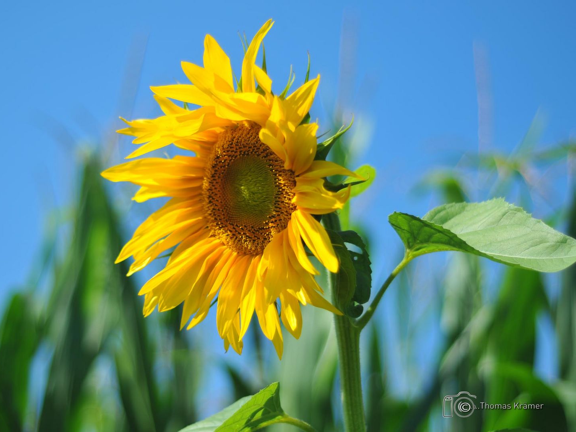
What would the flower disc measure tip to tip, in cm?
7.9cm
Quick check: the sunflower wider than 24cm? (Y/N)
N
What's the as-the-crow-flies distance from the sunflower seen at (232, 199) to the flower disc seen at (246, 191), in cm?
1.4cm
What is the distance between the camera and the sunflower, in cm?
57.5cm
